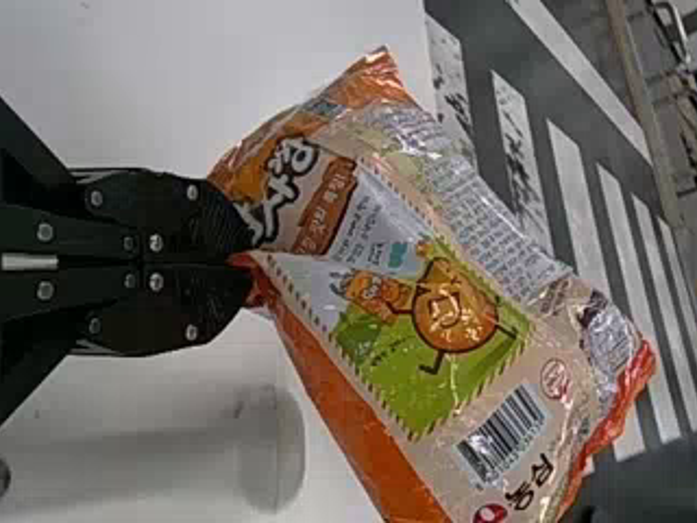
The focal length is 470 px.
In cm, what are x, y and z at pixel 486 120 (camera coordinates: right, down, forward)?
(75.3, -76.4, 249.7)

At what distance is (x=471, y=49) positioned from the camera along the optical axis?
2.61m

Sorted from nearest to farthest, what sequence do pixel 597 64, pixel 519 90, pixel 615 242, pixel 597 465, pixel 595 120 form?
pixel 597 465 < pixel 519 90 < pixel 615 242 < pixel 595 120 < pixel 597 64

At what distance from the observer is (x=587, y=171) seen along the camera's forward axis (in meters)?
3.55

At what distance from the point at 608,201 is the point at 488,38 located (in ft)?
6.01

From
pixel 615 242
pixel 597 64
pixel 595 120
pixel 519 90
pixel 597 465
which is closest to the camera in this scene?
pixel 597 465

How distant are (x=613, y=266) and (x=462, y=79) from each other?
1.95 m

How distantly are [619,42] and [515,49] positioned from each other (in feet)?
14.04

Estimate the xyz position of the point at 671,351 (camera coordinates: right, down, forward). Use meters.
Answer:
(2.886, 0.810, 3.929)

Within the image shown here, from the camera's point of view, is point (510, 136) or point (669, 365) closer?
point (510, 136)

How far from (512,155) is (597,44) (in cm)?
377.9

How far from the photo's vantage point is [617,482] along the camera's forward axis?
95.96 inches

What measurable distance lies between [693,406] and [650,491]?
1.76 metres

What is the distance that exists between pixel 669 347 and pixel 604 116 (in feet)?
7.50

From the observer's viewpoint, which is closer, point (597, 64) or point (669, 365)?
point (669, 365)

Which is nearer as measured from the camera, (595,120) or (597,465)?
(597,465)

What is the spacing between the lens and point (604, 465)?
7.799 feet

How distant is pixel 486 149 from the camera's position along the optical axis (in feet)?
7.89

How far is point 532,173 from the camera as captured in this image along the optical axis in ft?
9.02

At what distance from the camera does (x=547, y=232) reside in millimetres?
2674

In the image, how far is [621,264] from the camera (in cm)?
352.2

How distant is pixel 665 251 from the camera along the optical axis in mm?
4805

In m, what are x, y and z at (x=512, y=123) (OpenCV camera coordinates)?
(0.985, -0.829, 2.736)
